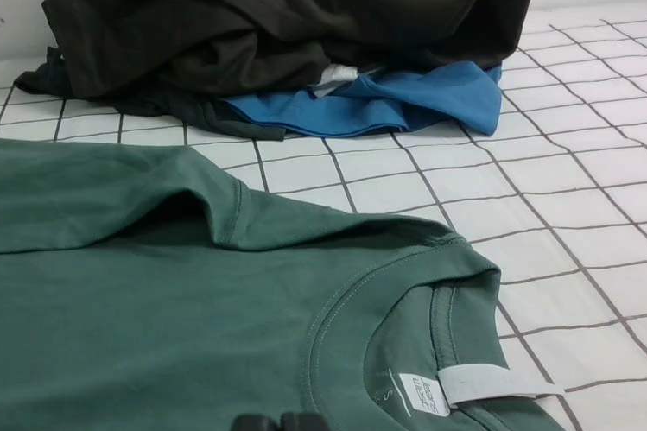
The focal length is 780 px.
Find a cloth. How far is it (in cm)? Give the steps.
Pixel: (393, 101)
Edges: (228, 102), (501, 98)
Size in the image = √((501 - 228)² + (102 - 98)²) = 273 px
Physical size ≈ 19.3 cm
Depth = focal length × physical size / size in the image = 780 × 19.3 / 273 = 55.1 cm
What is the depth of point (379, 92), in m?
0.558
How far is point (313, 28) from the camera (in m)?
0.586
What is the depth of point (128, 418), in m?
0.332
